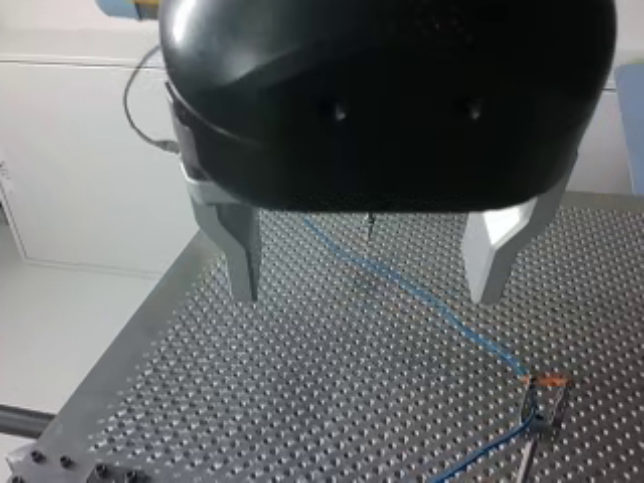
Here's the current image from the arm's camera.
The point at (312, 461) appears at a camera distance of 23 inches.
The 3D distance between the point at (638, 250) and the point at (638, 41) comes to 30 inches.
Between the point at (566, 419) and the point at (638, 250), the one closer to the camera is the point at (566, 419).
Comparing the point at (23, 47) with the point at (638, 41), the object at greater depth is the point at (23, 47).
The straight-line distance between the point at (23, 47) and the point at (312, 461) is 63 inches.
